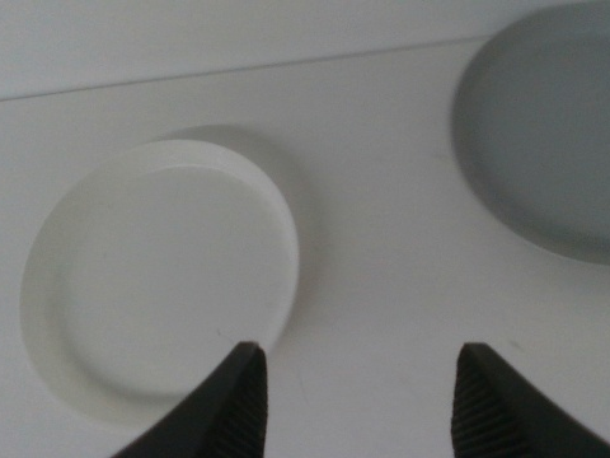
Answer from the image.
I'd like the distance from the camera to point (427, 280). (in cm) Tell me briefly.
Answer: About 35.1 centimeters from the camera.
Tell me the distance between point (115, 330) and point (5, 323). (in cm) Tell me briefly.
Answer: Straight line: 7.8 centimeters.
Depth reading at point (5, 323)? (in cm) Tell me briefly.
Answer: 39.7 centimeters, roughly.
Is the camera more than 20 centimeters away from point (115, 330)? (yes/no)
Answer: yes
Is point (303, 83) further back in the scene than point (608, 134)? (yes/no)
Answer: yes
depth from camera for point (205, 354)
(in cm) Tell me briefly.
Answer: 36.6 centimeters from the camera.
If I'm looking through this camera, how far away is point (4, 347)? (in cm) Tell me briefly.
Answer: Approximately 39.2 centimeters.
